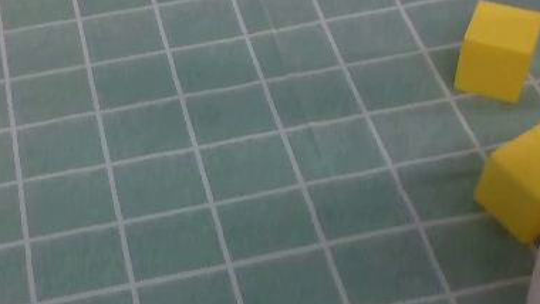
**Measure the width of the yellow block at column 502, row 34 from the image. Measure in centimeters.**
3.5 centimeters.

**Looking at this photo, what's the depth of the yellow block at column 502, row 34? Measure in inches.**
18.5 inches.

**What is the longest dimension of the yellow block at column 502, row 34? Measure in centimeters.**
5.0 centimeters.

